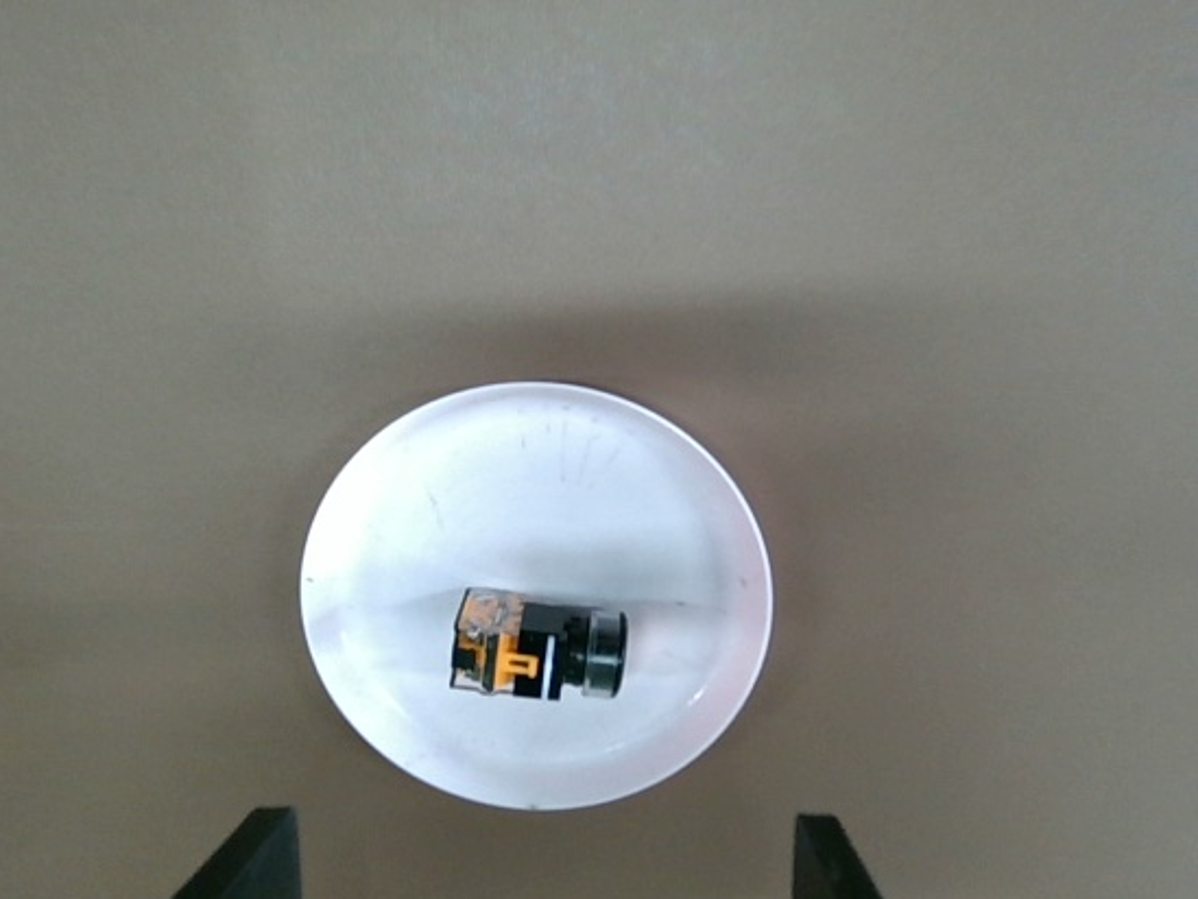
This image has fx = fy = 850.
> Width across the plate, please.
0.185m
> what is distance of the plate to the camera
0.332m
